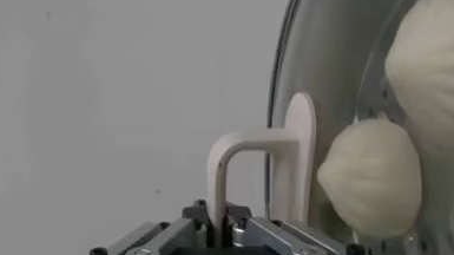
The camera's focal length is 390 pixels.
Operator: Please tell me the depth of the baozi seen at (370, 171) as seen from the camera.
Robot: 23.4 cm
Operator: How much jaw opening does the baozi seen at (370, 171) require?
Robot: 5.8 cm
